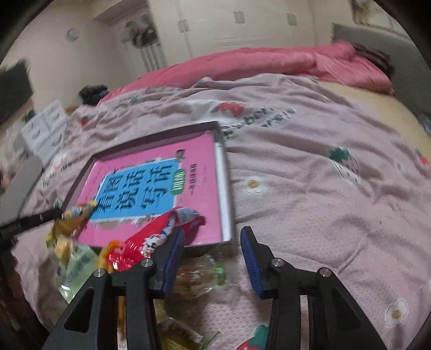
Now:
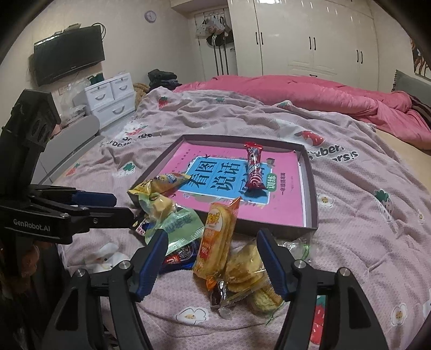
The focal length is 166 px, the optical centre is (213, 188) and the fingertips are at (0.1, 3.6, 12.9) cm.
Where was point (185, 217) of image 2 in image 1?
[82, 257]
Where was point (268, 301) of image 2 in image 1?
[181, 347]
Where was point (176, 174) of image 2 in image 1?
[82, 204]
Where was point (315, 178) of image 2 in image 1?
[238, 157]
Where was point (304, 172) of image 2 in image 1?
[222, 154]
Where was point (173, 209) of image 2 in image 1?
[72, 250]
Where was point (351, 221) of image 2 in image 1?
[297, 204]
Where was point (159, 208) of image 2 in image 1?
[58, 254]
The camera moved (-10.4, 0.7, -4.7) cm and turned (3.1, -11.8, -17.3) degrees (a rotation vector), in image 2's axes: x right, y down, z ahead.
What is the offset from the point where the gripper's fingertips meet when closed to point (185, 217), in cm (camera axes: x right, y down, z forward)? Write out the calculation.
Same point in image 1: (82, 257)
Lens distortion: too large to triangulate
Estimated depth ≈ 20.8 cm
Right of the camera = (x − centre x) × depth ÷ focal length = (185 − 213) × 20.8 ÷ 166 = -3.5 cm
Down from the camera = (y − centre y) × depth ÷ focal length = (217 − 188) × 20.8 ÷ 166 = 3.6 cm
Offset = (right, down, depth) − fingertips = (-3.5, 3.6, 20.8) − (0.1, 3.6, 12.9) = (-3.6, 0.0, 7.9) cm
Between the fingers? no
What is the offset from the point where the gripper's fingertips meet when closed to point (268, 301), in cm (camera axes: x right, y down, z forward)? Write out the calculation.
Same point in image 1: (181, 347)
Lens distortion: too large to triangulate
Estimated depth ≈ 13.2 cm
Right of the camera ≈ 5.6 cm
Down from the camera ≈ 11.5 cm
Offset = (right, down, depth) − fingertips = (5.6, 11.5, 13.2) − (0.1, 3.6, 12.9) = (5.5, 7.9, 0.3) cm
Between the fingers? no
